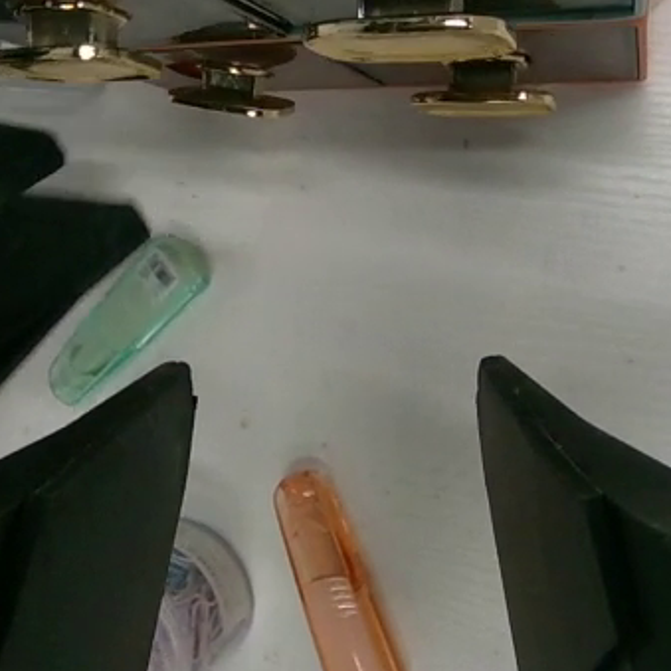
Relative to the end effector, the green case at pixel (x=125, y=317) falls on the left.
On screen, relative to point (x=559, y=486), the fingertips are higher.
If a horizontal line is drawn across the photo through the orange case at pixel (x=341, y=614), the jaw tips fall above it.
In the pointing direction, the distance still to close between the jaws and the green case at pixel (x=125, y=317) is 10cm.
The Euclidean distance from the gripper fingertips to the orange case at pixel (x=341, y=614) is 15cm.
